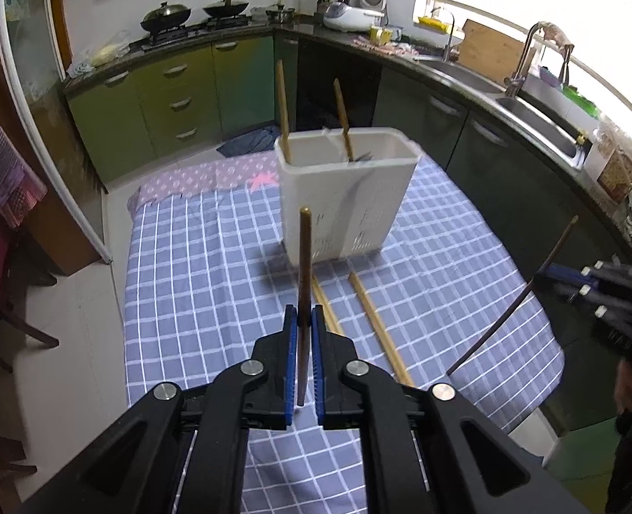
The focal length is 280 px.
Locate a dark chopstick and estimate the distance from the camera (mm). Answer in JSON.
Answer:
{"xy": [304, 276], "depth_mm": 125}

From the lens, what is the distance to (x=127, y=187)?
145.0cm

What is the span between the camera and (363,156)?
302mm

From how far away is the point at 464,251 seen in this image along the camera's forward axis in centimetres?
39.8

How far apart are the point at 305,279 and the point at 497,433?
98 millimetres

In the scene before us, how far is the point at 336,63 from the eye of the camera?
3.447 ft

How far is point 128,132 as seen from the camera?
1221 millimetres

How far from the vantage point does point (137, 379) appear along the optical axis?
25.1 centimetres

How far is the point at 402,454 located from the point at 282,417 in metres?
0.031

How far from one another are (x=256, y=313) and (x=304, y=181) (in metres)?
0.167

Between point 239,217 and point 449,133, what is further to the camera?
point 449,133

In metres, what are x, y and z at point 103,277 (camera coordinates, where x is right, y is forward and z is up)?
(-1.054, 1.081, -0.116)

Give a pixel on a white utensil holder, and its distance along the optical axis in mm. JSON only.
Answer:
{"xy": [345, 195], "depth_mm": 271}

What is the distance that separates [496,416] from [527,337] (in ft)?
0.442

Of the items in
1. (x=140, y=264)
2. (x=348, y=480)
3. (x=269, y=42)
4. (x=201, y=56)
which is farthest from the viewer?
(x=269, y=42)

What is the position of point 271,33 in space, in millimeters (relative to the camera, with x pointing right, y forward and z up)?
(-251, 1262, 1348)

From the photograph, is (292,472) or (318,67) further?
(318,67)

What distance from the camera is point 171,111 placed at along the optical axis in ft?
4.294

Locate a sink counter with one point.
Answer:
(530,105)

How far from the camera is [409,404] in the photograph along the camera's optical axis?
0.219 feet
